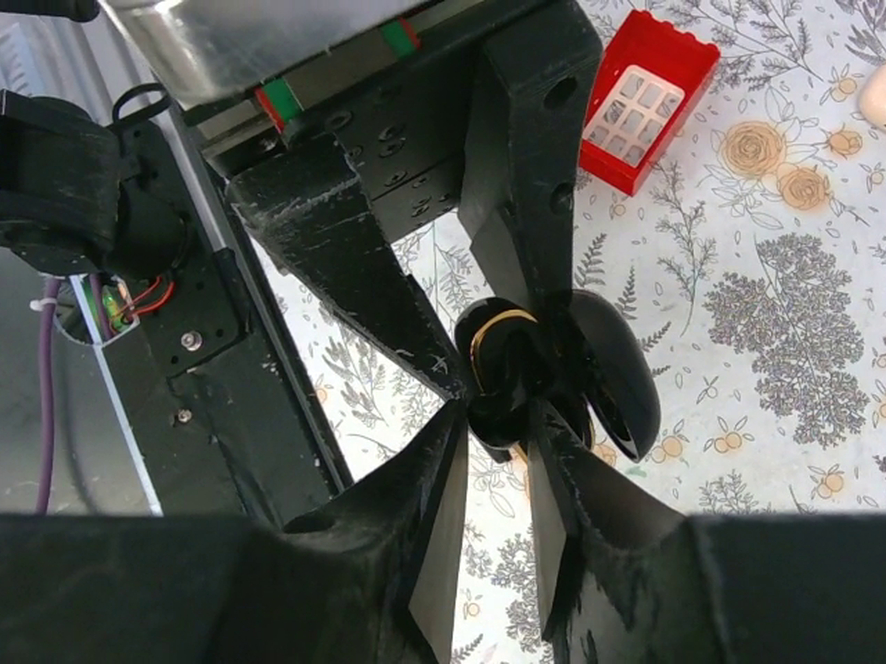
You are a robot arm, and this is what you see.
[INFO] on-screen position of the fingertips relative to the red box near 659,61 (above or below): below
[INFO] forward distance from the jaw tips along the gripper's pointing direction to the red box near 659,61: 31.2 centimeters
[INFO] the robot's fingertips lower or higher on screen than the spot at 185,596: higher
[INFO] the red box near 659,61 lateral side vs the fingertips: right
